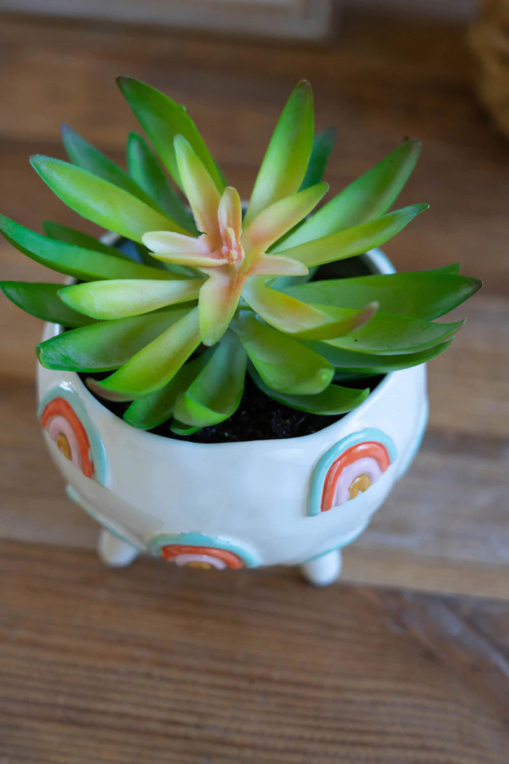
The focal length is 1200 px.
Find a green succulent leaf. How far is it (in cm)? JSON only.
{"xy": [392, 293], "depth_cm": 33.7}
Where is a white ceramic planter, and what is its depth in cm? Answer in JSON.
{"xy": [233, 477], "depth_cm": 32.5}
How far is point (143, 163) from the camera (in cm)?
37.0
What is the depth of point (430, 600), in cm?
42.0
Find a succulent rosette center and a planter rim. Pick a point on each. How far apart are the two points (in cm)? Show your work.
Succulent rosette center: at (228, 240), depth ≈ 32.6 cm
Planter rim: at (340, 423), depth ≈ 32.8 cm
Difference across the image ≈ 5.8 cm
Depth difference = 32.8 - 32.6 = 0.2 cm
Straight-line distance = √(difference across the image² + depth difference²) = √(5.8² + 0.2²) = 5.8 cm
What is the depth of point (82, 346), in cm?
32.7
